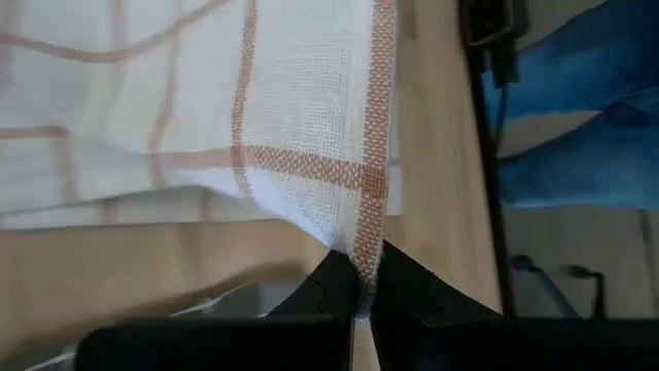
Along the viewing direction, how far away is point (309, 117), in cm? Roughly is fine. Approx. 10 centimetres
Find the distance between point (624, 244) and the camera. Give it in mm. Approx. 1698 millimetres
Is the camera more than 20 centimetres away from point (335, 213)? Nope
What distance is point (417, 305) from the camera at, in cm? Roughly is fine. Approx. 6 centimetres
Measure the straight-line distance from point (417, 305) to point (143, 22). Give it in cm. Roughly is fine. Approx. 21 centimetres
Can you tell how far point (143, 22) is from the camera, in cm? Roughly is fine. Approx. 19 centimetres
